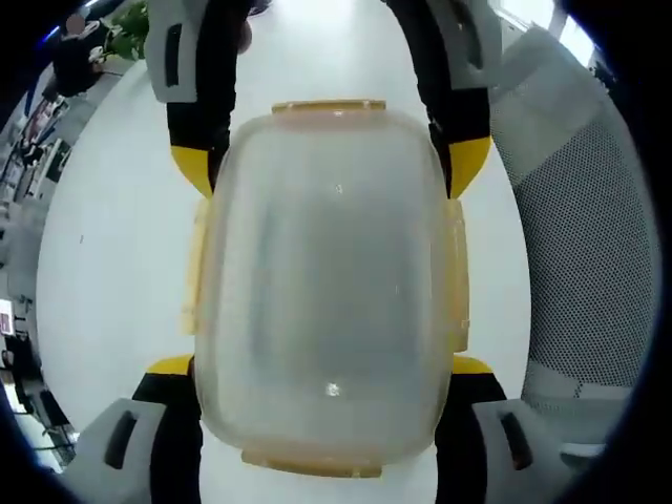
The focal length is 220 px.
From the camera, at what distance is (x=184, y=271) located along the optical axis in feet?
0.524

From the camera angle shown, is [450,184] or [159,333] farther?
[159,333]

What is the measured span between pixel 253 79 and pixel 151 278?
26.7 cm

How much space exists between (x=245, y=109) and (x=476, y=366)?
292 mm

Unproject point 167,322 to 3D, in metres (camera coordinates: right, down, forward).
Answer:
(-0.143, 0.060, 0.152)

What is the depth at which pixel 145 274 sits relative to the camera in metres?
0.164

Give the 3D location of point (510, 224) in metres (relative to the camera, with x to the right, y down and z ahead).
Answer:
(0.160, -0.027, 0.146)

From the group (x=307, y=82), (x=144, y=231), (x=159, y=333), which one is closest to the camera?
(x=159, y=333)

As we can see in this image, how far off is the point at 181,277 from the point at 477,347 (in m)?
0.244

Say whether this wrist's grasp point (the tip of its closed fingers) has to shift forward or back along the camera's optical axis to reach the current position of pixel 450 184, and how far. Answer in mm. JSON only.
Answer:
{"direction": "back", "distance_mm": 31}

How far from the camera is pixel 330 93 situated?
0.189 m

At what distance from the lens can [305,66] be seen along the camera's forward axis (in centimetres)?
20.8

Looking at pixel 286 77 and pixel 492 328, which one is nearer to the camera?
pixel 492 328

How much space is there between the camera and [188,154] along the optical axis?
8.2 cm

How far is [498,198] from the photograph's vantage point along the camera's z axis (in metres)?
0.151

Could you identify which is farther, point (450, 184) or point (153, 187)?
point (153, 187)

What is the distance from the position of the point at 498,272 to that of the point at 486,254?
0.71 inches

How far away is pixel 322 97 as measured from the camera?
0.189 meters

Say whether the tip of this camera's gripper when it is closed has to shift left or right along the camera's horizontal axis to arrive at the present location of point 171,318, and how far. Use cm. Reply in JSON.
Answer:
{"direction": "left", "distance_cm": 13.4}

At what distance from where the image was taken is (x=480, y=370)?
74 mm

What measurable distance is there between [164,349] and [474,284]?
26.5cm

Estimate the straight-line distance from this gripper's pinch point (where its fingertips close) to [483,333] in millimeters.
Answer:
119

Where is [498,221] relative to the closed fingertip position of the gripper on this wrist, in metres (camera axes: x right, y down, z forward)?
(0.146, -0.079, 0.023)

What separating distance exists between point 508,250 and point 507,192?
5.8 centimetres

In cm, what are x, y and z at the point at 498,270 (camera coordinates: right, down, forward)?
(13.4, 1.2, 13.9)

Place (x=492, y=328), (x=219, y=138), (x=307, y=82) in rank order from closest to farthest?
(x=219, y=138), (x=492, y=328), (x=307, y=82)

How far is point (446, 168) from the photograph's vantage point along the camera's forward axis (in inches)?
3.48
